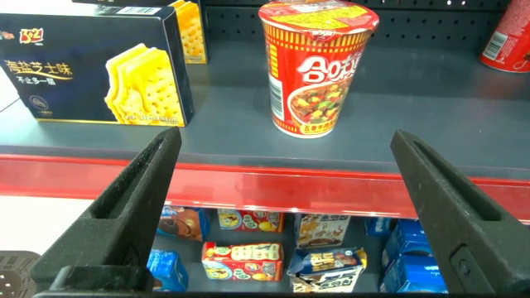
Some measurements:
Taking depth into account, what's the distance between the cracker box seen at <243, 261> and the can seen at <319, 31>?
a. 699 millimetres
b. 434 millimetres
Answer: b
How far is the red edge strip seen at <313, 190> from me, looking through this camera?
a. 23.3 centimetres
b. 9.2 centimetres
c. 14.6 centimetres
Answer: a
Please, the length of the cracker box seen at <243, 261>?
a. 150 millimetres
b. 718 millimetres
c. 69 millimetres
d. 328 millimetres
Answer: a
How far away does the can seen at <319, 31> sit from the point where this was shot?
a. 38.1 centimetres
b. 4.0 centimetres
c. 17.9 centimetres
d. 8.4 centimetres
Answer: c
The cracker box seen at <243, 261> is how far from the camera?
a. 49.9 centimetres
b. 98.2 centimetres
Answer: a
